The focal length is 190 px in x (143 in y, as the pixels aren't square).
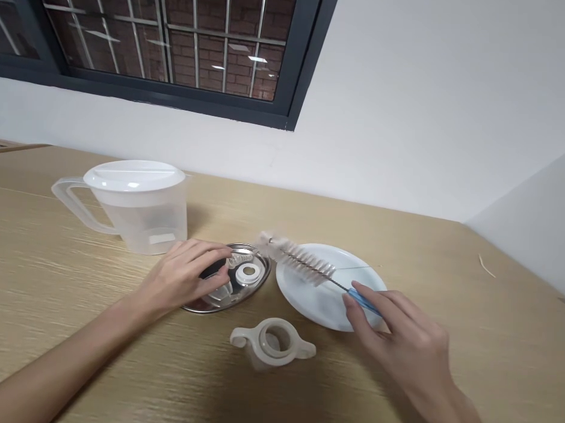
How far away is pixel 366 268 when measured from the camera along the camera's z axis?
1.257ft

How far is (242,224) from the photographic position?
51.5cm

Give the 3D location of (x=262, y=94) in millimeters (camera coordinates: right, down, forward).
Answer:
(-134, -1028, 1229)

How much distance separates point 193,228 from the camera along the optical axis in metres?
0.467

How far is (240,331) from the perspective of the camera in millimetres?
218

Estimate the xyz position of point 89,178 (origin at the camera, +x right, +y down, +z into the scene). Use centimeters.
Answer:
(-27.3, -6.2, 24.3)

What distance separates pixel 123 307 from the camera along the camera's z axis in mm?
208

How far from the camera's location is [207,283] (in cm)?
24.7

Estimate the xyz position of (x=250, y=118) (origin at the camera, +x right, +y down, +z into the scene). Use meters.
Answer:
(-0.114, -0.428, 0.639)

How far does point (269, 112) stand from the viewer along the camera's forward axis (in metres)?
0.628

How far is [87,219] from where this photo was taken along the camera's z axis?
0.973ft

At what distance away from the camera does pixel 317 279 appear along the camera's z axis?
25.6 cm
